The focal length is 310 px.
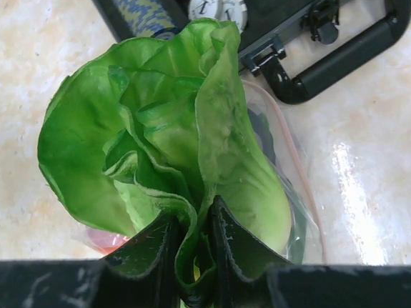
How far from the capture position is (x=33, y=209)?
1.204 feet

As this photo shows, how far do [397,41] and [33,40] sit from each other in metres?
0.406

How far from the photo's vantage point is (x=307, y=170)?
299mm

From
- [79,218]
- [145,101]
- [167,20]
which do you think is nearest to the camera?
[145,101]

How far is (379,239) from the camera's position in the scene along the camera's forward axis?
0.920ft

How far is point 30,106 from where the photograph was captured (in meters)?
0.377

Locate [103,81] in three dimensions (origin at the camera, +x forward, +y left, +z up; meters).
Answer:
(0.156, 0.052, 0.036)

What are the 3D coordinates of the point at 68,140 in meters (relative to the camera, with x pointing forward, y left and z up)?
(0.158, 0.070, 0.007)

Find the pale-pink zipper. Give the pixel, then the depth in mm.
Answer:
[295,154], 301 mm

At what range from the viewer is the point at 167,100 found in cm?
14.6

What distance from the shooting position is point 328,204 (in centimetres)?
29.2

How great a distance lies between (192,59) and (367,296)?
5.54 inches

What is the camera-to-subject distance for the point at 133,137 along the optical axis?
0.132 m

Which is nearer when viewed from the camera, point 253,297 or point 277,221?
point 253,297

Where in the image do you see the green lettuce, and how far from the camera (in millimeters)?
(153,128), 128 millimeters

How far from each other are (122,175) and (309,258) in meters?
0.221

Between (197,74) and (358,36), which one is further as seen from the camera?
(358,36)

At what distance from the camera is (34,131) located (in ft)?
1.224

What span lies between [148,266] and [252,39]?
0.236 metres
